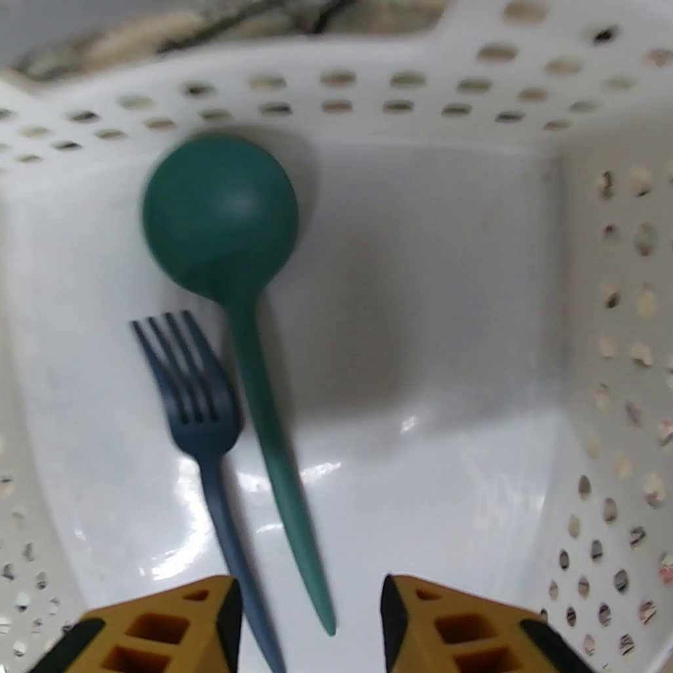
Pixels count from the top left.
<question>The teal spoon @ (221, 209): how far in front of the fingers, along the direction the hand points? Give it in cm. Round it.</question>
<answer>5 cm</answer>
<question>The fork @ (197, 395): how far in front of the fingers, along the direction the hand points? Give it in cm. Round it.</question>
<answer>5 cm</answer>
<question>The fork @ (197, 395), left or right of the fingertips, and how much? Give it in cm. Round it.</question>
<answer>4 cm left</answer>
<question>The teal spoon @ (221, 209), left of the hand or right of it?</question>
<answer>Left</answer>
